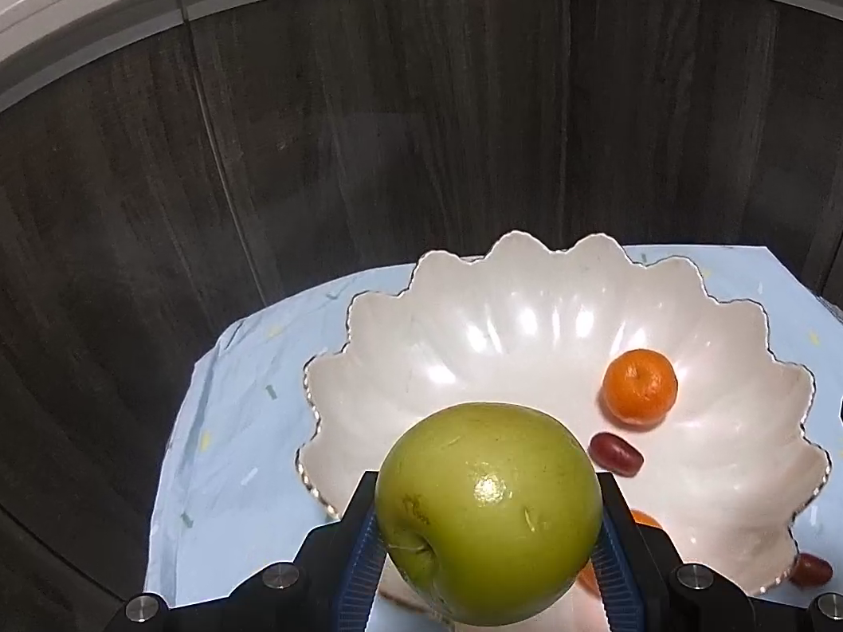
Does sliding the small dark red fruit near (614,452) across to the large round green apple bring it closer to the camera or take it farther from the camera?
1: farther 2: closer
Answer: 2: closer
The large round green apple is fixed in place. Closer to the camera or farther from it: which way does the pale blue speckled cloth near (238,424) have to go to reach it?
1: farther 2: closer
Answer: 2: closer
right or left: where does the pale blue speckled cloth near (238,424) have to go to get to the large round green apple?
1: right 2: left
Answer: 1: right
Is the large round green apple too wide to grasp if the fingers open to 0.08 m?
1: No 2: Yes
Answer: 1: No
Horizontal position check: is the pale blue speckled cloth near (238,424) right or left of the small dark red fruit near (614,452) in the image?
1: right 2: left
Answer: 2: left
